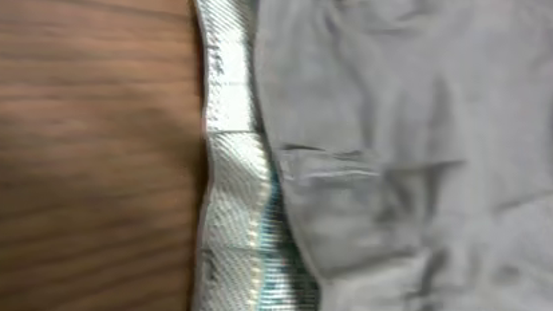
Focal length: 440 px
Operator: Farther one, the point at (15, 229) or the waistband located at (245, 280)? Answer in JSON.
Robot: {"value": "waistband located at (245, 280)"}
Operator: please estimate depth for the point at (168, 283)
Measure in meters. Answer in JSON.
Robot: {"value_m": 0.123}
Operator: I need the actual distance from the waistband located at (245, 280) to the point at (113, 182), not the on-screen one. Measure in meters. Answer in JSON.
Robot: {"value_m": 0.049}
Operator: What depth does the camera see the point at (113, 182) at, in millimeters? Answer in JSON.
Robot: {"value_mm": 123}
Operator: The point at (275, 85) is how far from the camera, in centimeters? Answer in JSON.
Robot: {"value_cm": 16.2}
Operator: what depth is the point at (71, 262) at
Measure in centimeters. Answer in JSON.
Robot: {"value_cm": 11.0}
